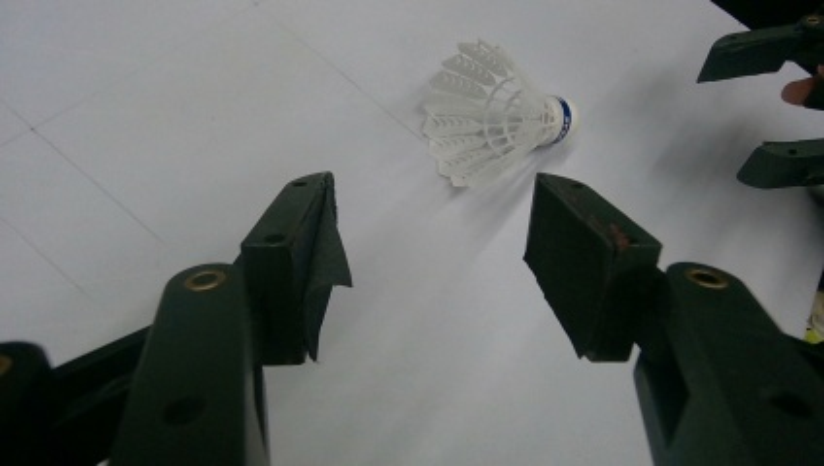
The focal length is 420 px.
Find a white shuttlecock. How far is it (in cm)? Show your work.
Location: (492, 117)
Edges: (432, 81), (525, 154)
Size in pixels = sqrt((525 - 432)**2 + (154 - 81)**2) = 118 px
Real size ~ 6.2 cm
Distance = focal length * real size / size in pixels = 420 * 6.2 / 118 = 22.1 cm
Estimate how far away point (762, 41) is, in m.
0.201
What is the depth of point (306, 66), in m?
0.216
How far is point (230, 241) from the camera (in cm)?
17.3
